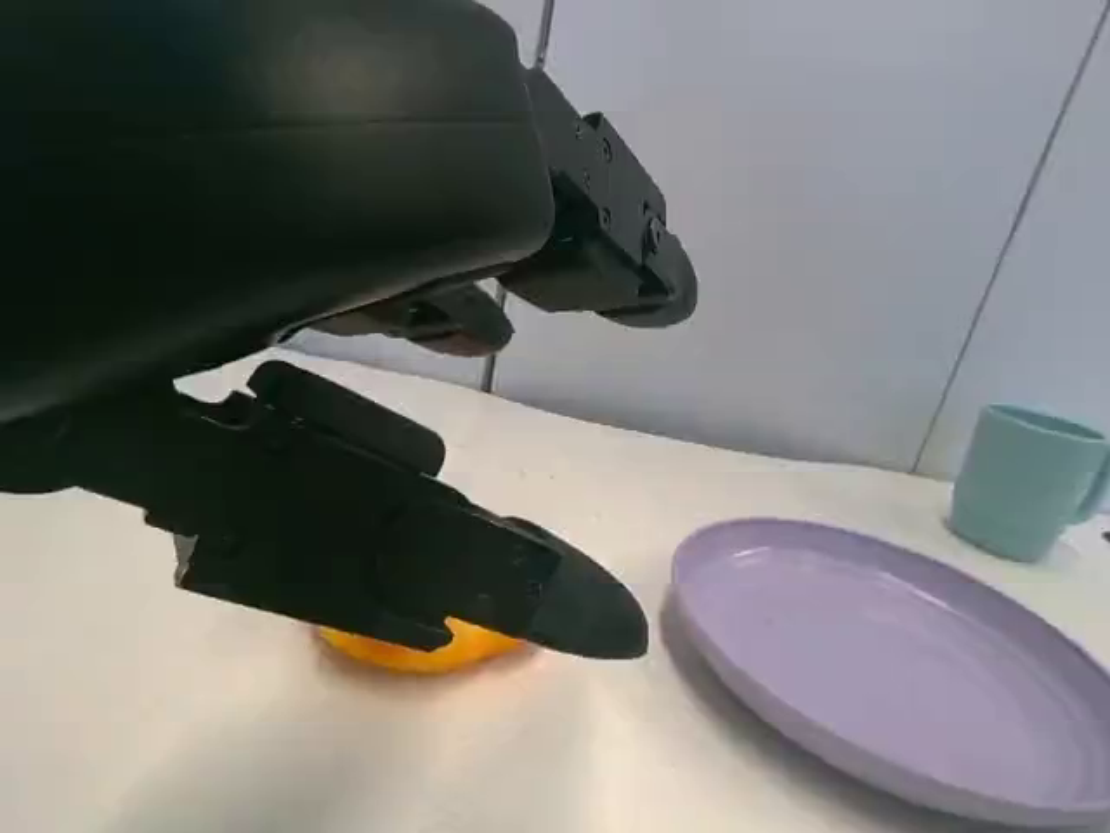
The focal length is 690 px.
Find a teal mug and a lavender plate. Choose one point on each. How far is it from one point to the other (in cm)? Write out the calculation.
Teal mug: at (1027, 478), depth ≈ 45.4 cm
Lavender plate: at (868, 669), depth ≈ 30.8 cm
Gap in the image plane ≈ 18.8 cm
Depth gap = 45.4 - 30.8 = 14.6 cm
Total distance = √(gap in the image plane² + depth gap²) = √(18.8² + 14.6²) = 23.8 cm
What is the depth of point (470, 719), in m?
0.239
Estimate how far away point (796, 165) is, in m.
0.506
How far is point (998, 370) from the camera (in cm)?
56.1
